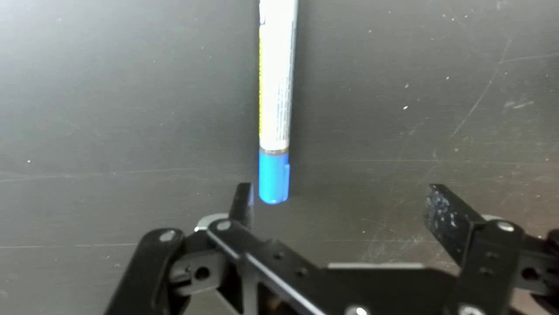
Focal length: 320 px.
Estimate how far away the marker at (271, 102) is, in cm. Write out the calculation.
Actual size ~ 1.9 cm
Endpoints: (259, 102), (291, 102)
Size in the image = 291 - 259 = 32 px
Distance from the camera = focal length * actual size / size in the image = 320 * 1.9 / 32 = 19.0 cm
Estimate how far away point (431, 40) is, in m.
0.18
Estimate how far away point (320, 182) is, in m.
0.22
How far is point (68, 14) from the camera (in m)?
0.17
